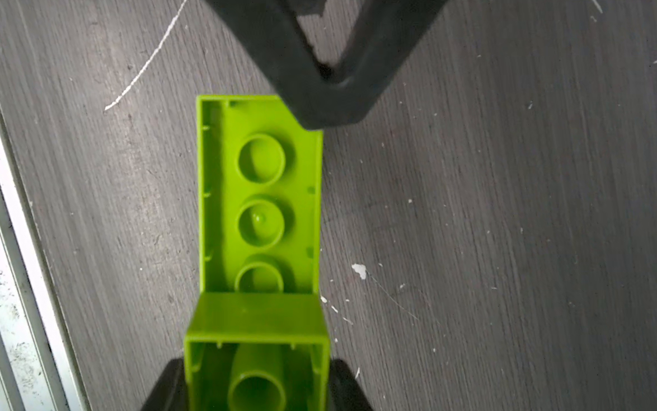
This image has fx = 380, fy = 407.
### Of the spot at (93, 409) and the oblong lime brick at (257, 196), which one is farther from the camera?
Probably the spot at (93, 409).

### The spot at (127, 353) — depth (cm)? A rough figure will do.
The spot at (127, 353) sits about 24 cm away.

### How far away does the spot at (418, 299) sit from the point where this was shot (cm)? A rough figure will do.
It's roughly 25 cm from the lens.

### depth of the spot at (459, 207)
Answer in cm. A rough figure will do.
Maybe 24 cm.

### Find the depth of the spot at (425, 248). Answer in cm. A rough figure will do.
The depth is 24 cm.

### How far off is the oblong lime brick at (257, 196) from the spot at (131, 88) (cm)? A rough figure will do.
roughly 16 cm

